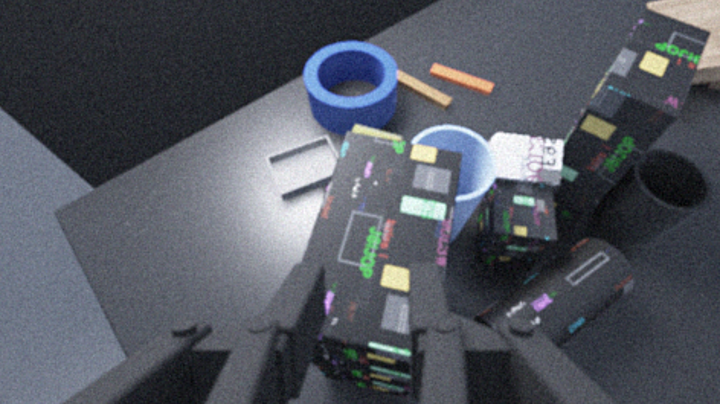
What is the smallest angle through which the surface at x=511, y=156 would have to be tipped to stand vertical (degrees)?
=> Around 65 degrees.
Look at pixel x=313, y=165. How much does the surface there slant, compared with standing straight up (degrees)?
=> Around 90 degrees.
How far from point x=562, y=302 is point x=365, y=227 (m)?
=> Around 0.196 m.
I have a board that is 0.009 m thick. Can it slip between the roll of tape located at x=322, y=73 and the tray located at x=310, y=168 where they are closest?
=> Yes.
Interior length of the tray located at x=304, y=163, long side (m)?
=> Around 0.065 m.
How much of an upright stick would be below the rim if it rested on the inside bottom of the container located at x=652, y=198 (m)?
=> Around 0.080 m.
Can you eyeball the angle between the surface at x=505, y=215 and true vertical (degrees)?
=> Around 90 degrees.
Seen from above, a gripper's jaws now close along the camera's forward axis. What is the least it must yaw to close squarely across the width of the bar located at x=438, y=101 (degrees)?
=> Around 39 degrees.
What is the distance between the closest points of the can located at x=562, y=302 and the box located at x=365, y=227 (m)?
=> Around 0.042 m.
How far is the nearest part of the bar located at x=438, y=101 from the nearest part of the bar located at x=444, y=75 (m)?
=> Around 0.027 m.
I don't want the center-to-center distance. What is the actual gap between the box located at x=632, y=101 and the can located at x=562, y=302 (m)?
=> Around 0.034 m.
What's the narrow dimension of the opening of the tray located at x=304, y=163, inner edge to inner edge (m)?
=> Around 0.047 m.
